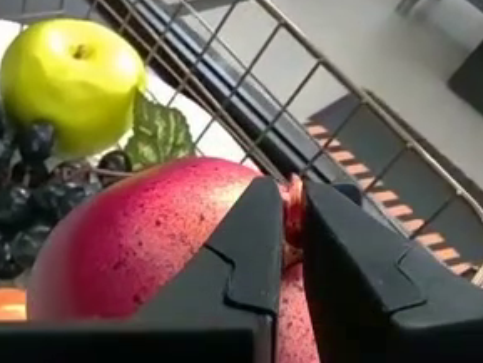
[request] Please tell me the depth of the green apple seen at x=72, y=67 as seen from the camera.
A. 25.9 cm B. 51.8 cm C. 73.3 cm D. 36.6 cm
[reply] A
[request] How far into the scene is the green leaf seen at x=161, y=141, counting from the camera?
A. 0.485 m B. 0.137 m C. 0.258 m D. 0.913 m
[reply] C
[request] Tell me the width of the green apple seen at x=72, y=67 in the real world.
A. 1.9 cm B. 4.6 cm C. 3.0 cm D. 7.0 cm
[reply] D
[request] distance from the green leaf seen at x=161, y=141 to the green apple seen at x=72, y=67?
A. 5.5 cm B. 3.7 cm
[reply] A
